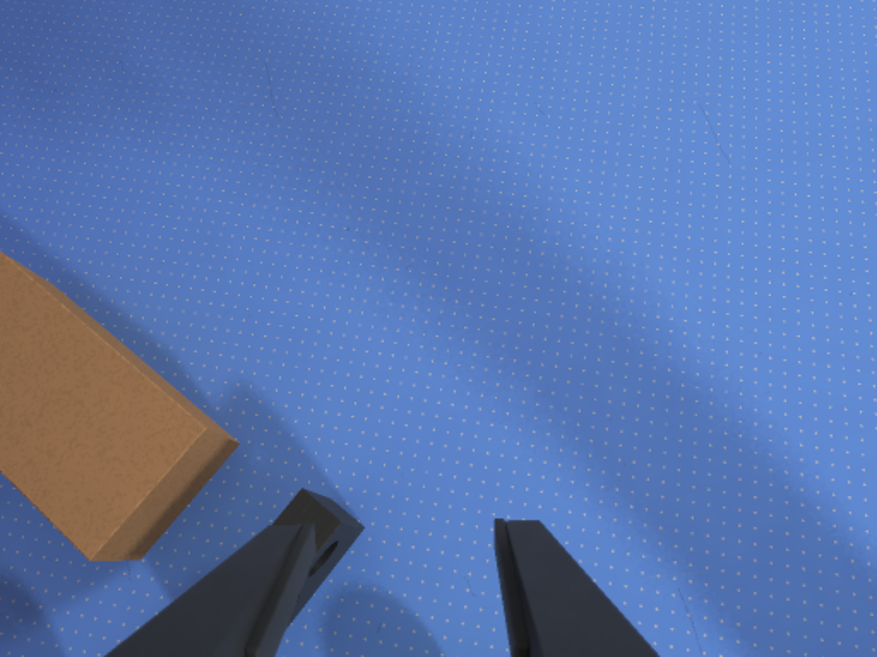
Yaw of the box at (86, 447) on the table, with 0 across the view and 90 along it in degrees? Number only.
38

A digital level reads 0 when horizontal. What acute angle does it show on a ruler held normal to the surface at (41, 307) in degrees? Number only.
90

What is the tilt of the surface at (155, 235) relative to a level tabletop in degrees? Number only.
0

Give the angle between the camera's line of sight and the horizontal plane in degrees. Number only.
70

